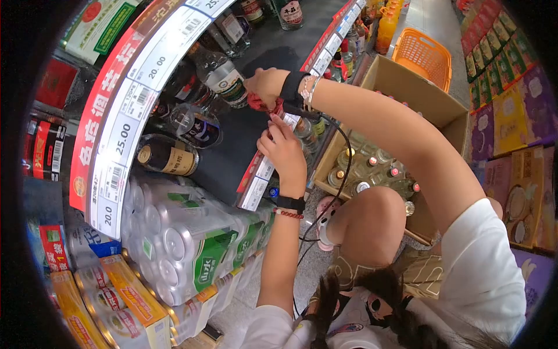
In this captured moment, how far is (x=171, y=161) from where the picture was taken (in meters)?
0.327

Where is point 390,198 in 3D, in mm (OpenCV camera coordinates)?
(184, 36, 312)

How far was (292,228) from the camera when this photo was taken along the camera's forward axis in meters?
0.347

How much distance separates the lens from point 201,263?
0.254 m

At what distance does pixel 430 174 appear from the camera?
0.502 feet

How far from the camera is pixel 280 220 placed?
13.69 inches

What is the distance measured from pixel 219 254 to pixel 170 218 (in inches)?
5.05

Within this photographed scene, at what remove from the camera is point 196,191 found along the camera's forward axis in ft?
1.248

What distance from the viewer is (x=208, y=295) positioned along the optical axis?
33.0 cm

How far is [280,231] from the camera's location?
34.3 cm

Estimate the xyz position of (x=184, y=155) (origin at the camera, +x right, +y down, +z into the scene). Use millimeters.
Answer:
(-264, -57, 361)

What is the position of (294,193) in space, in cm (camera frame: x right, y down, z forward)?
(-0.1, 2.6, 35.4)

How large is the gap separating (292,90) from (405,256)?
59.1 centimetres

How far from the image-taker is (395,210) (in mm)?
303
